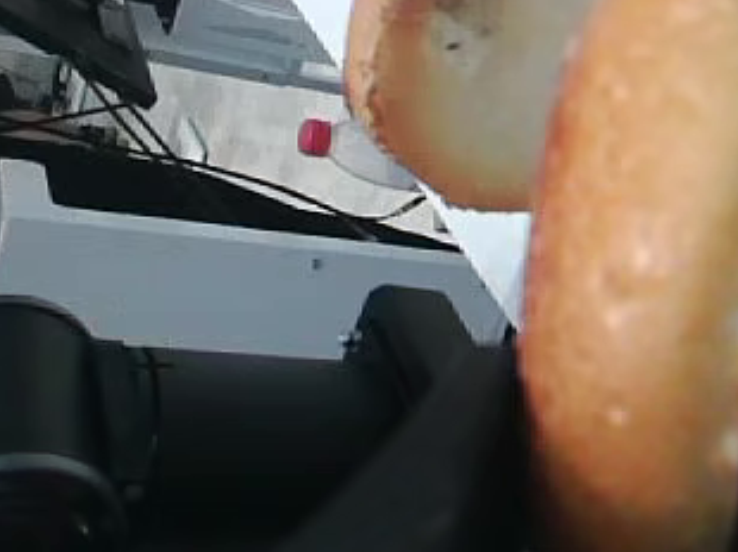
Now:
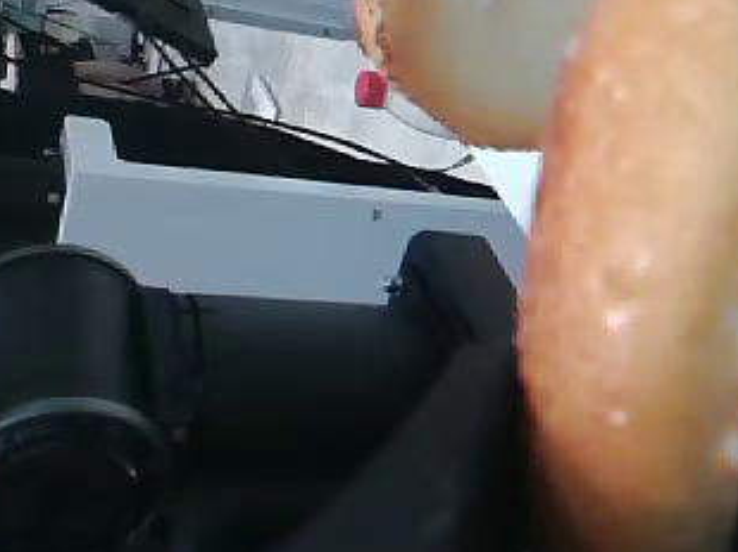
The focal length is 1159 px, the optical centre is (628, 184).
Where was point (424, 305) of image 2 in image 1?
[384, 361]
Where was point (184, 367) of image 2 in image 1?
[140, 423]
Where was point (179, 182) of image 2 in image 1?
[116, 228]
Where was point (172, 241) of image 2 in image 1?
[106, 289]
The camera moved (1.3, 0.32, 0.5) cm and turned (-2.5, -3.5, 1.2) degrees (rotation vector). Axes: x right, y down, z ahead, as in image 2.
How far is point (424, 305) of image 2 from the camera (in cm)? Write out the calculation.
In image 1: (384, 361)
Lens distortion: small
Corrected for the turn = (384, 361) rotated by (2.5, 3.5, -1.2) degrees = (461, 312)
Disparity in x = 461 − 424 = 37 px
Pixels from centre = 461 − 628 = -167 px
Depth = (focal length × move right − pixels from centre × move ahead) / disparity = (1159 × 1.3 − (-167) × 0.5) / 37 = (1506.7 − (-83.5)) / 37 = 1590.2 / 37 = 43.0 cm
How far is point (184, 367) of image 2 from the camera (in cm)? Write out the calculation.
In image 1: (140, 423)
Lens distortion: small
Corrected for the turn = (140, 423) rotated by (2.5, 3.5, -1.2) degrees = (229, 375)
Disparity in x = 229 − 184 = 45 px
Pixels from centre = 229 − 628 = -399 px
Depth = (focal length × move right − pixels from centre × move ahead) / disparity = (1159 × 1.3 − (-399) × 0.5) / 45 = (1506.7 − (-199.5)) / 45 = 1706.2 / 45 = 37.9 cm
